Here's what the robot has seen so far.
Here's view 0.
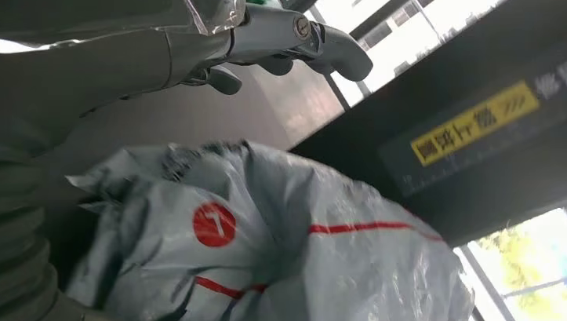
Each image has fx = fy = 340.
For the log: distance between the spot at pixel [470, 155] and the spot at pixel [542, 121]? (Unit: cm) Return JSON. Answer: {"value_cm": 5.2}
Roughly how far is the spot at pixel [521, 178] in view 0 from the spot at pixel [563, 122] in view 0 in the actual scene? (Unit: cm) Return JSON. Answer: {"value_cm": 4.8}
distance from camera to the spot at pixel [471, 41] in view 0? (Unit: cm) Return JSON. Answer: {"value_cm": 26.1}
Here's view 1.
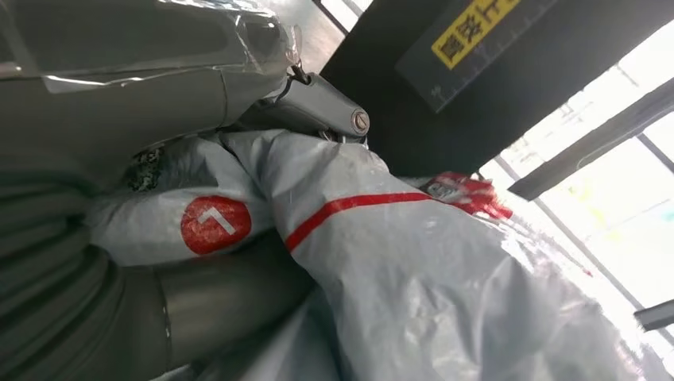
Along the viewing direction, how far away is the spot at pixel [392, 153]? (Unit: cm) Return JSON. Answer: {"value_cm": 28.4}
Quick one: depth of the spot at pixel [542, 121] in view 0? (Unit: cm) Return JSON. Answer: {"value_cm": 24.5}
